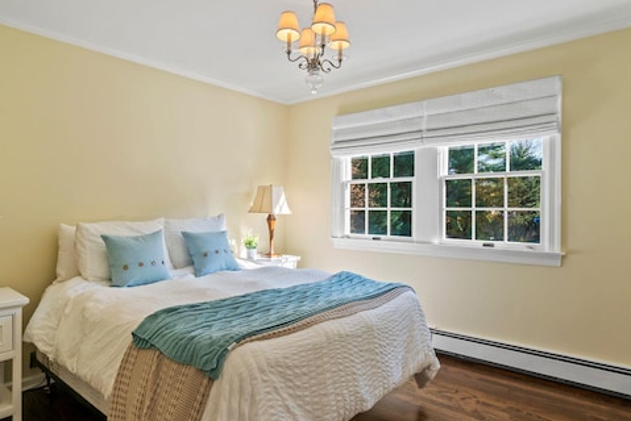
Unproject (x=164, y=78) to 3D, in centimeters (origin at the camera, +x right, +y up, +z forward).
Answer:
(-131, 115, 359)

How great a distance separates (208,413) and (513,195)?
2.68 meters

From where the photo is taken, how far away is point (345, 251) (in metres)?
4.18

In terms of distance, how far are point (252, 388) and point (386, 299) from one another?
113 centimetres

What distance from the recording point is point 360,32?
2864 mm

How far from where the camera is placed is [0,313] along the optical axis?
2312mm

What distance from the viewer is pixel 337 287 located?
2.59 m

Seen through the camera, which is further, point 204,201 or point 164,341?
point 204,201

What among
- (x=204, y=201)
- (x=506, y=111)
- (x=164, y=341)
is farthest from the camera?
(x=204, y=201)

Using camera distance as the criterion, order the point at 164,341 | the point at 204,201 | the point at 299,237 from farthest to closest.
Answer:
the point at 299,237 > the point at 204,201 > the point at 164,341

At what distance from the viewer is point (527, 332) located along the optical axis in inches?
119

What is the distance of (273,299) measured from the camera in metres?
2.29

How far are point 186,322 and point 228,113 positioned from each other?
2.72 meters

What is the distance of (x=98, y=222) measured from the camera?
9.93 ft

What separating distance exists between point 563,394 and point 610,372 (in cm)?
34

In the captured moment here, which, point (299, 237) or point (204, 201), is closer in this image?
point (204, 201)

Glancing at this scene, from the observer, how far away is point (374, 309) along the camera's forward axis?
2.24 meters

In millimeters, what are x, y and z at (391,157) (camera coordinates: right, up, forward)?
(744, 516, 3905)

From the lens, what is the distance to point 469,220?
3.38 meters

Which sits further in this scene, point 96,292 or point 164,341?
point 96,292

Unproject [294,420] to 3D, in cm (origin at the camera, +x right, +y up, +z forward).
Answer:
(-8, -84, 162)

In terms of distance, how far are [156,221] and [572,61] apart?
11.0ft

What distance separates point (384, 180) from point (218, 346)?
2.72m
